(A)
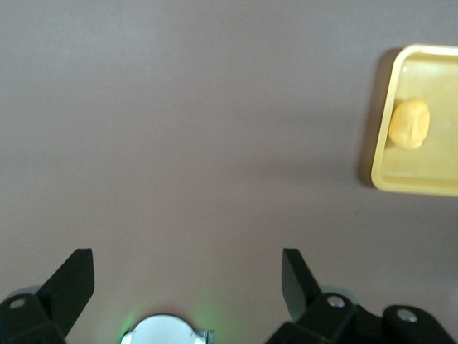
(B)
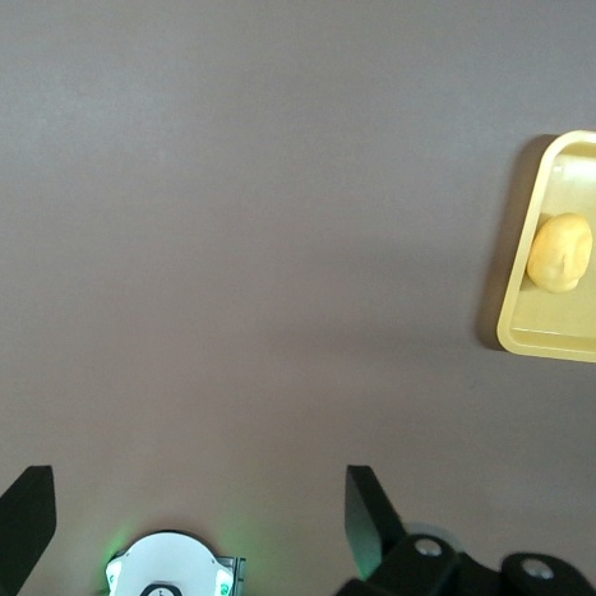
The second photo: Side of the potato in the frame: right.
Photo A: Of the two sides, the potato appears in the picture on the right.
